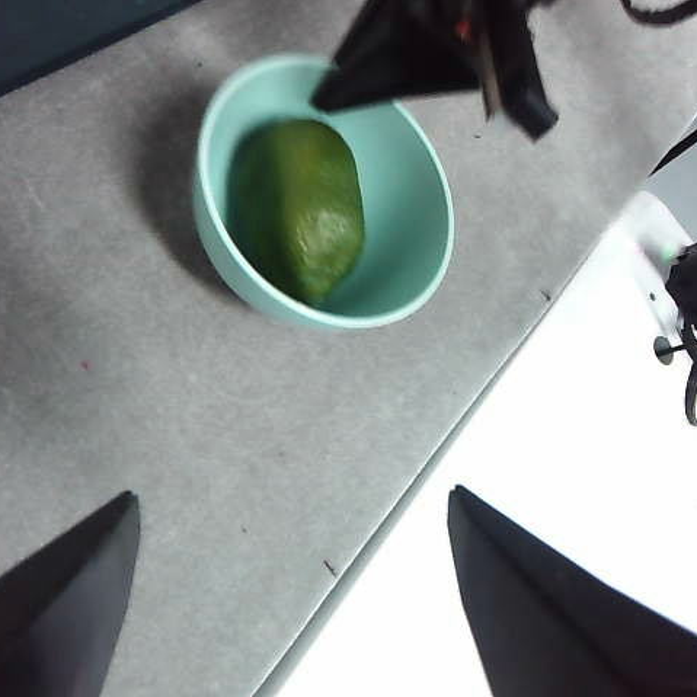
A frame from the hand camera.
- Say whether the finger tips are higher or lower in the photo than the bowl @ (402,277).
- In the photo, the finger tips appear lower than the bowl @ (402,277).
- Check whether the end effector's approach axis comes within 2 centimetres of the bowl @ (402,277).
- no
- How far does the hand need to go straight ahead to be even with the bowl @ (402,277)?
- Something like 20.3 centimetres.
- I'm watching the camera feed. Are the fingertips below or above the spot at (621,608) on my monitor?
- In the camera image, the fingertips are above the spot at (621,608).
